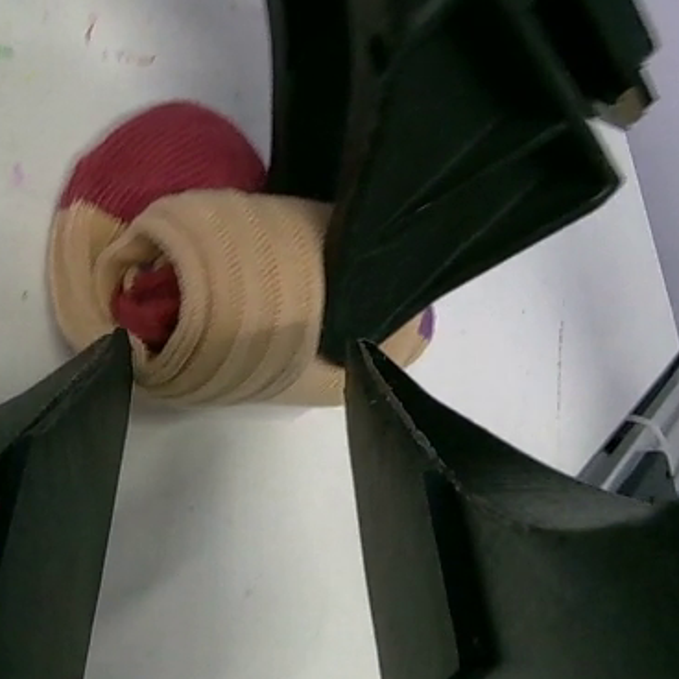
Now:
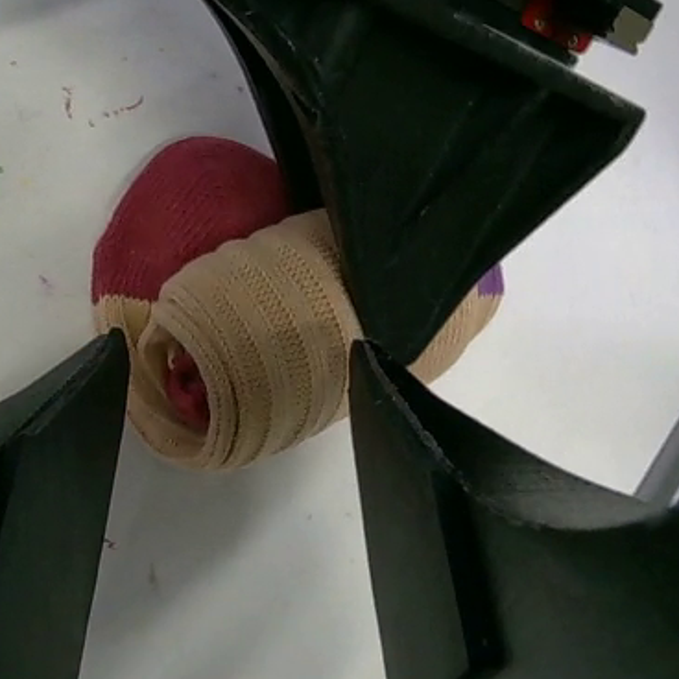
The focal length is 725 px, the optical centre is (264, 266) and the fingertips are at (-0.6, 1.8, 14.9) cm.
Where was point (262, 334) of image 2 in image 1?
[252, 278]
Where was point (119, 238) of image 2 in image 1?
[107, 159]
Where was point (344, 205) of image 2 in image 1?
[367, 171]
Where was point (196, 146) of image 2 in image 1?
[197, 112]
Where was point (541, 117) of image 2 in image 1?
[541, 158]
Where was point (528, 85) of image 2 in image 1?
[554, 114]
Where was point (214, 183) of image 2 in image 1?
[210, 145]
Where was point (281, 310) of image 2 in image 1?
[272, 261]
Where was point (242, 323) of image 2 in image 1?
[238, 260]
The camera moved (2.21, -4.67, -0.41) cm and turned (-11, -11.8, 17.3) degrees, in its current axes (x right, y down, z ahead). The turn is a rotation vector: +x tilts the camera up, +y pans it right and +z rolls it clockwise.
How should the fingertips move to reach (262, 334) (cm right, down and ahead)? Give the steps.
Same point in image 1: (252, 278)
Lens distortion: small
With the camera's turn undone = (252, 278) rotated by (11, 11.8, -17.3) degrees = (385, 118)
Shift in y = 118 − 334 = -216 px
Pixels from centre = 118 − 266 = -148 px
Depth = (focal length × move down − pixels from centre × move ahead) ÷ shift = (725 × (-4.67) − (-148) × (-0.41)) ÷ (-216) = (-3385.75 − 60.68) ÷ (-216) = -3446.43 ÷ (-216) = 16.0 cm
Right of the camera = (x − centre x) × depth ÷ focal length = (262 − 264) × 16.0 ÷ 725 = 0.0 cm
Down from the camera = (y − centre y) × depth ÷ focal length = (334 − 266) × 16.0 ÷ 725 = 1.5 cm
Offset = (right, down, depth) − fingertips = (0.0, 1.5, 16.0) − (-0.6, 1.8, 14.9) = (0.6, -0.3, 1.1) cm
Between the fingers? maybe
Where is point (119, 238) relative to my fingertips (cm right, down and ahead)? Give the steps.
Same point in image 1: (107, 159)
Lens distortion: small
With the camera's turn undone = (107, 159) rotated by (11, 11.8, -17.3) degrees = (208, 49)
Shift in y = 49 − 238 = -189 px
Pixels from centre = 49 − 266 = -217 px
Depth = (focal length × move down − pixels from centre × move ahead) ÷ shift = (725 × (-4.67) − (-217) × (-0.41)) ÷ (-189) = (-3385.75 − 88.97) ÷ (-189) = -3474.72 ÷ (-189) = 18.4 cm
Right of the camera = (x − centre x) × depth ÷ focal length = (119 − 264) × 18.4 ÷ 725 = -3.7 cm
Down from the camera = (y − centre y) × depth ÷ focal length = (238 − 266) × 18.4 ÷ 725 = -0.7 cm
Offset = (right, down, depth) − fingertips = (-3.7, -0.7, 18.4) − (-0.6, 1.8, 14.9) = (-3.1, -2.5, 3.5) cm
Between the fingers? no
